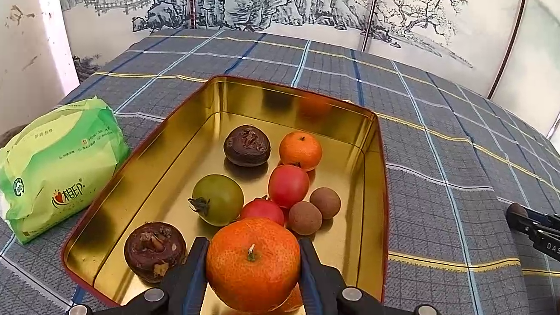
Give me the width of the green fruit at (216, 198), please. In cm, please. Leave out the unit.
3.6

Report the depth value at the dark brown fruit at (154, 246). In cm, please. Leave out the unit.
14.9

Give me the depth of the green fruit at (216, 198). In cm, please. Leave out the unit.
17.5

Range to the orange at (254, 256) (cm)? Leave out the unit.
9.4

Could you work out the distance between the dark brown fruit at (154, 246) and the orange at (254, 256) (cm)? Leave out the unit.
8.3

